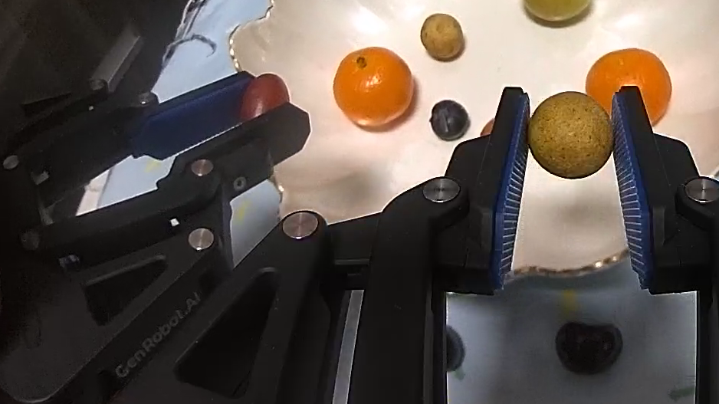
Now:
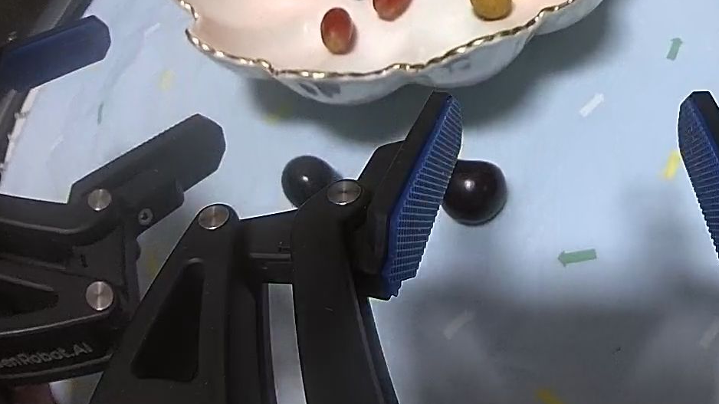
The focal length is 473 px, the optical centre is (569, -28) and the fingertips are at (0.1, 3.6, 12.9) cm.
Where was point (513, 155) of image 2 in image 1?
[628, 304]
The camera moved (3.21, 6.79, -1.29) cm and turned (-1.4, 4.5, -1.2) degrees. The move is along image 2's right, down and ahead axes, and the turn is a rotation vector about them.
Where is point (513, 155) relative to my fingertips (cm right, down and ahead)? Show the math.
In image 1: (628, 304)
Lens distortion: too large to triangulate
Depth by eye ~ 19.2 cm
Right of the camera ~ -2.4 cm
Down from the camera ~ 7.9 cm
Offset = (right, down, depth) - fingertips = (-2.4, 7.9, 19.2) - (0.1, 3.6, 12.9) = (-2.5, 4.3, 6.3) cm
Between the fingers? no
